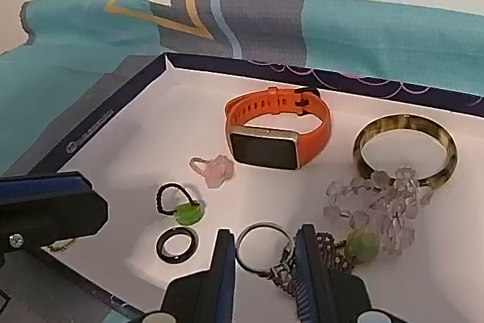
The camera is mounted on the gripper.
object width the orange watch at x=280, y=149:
6.2 centimeters.
